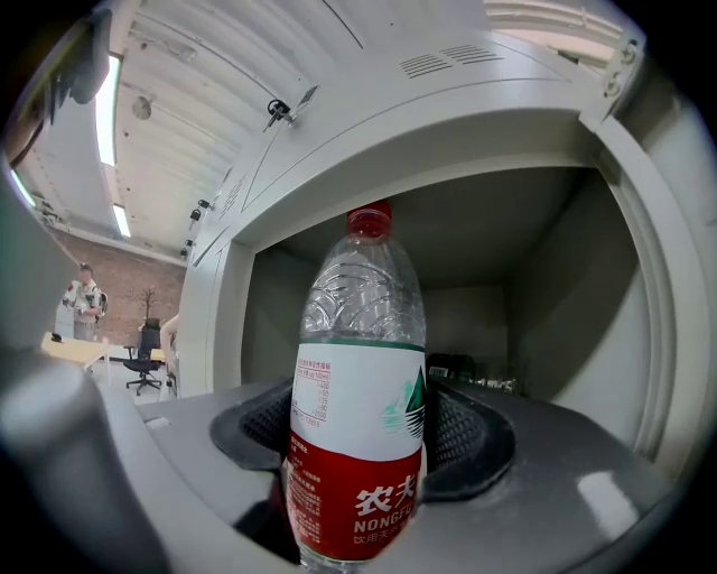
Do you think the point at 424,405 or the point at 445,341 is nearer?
the point at 424,405

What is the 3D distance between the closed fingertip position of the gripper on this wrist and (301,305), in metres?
0.155

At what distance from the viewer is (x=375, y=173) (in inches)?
2.75

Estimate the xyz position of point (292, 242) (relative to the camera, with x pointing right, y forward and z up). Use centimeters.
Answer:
(-8.4, 20.1, 5.9)

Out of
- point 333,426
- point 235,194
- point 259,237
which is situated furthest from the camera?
point 235,194

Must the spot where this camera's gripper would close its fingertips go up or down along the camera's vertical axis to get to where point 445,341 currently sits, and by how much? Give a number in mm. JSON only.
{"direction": "down", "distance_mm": 67}

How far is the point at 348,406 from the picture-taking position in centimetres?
6.1

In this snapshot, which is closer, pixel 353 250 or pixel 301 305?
pixel 353 250

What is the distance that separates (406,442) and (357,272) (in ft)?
0.283

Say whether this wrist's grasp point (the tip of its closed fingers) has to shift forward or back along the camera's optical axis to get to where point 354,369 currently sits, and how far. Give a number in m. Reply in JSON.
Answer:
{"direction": "back", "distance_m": 0.041}

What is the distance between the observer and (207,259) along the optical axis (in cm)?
18.9

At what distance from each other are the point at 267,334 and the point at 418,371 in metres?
0.182

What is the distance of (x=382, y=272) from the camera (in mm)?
91

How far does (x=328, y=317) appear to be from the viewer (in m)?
0.079

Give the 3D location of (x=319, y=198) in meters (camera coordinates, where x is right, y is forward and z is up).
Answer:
(-0.022, 0.088, 0.052)

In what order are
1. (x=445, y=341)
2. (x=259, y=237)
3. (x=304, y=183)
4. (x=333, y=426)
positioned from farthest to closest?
1. (x=445, y=341)
2. (x=259, y=237)
3. (x=304, y=183)
4. (x=333, y=426)

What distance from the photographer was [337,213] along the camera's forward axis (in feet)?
0.311

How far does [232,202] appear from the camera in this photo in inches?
7.04

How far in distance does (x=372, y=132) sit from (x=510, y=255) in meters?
0.235

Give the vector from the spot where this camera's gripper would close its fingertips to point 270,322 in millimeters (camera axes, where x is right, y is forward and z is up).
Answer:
(-104, 88, 13)

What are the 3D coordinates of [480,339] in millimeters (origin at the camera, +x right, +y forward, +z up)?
(269, 324, -110)

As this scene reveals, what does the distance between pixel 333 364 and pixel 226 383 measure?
0.128 meters

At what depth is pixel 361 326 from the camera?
0.074 meters

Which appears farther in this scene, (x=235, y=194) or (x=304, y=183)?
(x=235, y=194)

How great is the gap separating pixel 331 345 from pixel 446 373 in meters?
0.254

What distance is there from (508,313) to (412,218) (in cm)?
31.9

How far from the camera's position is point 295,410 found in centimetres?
7.2
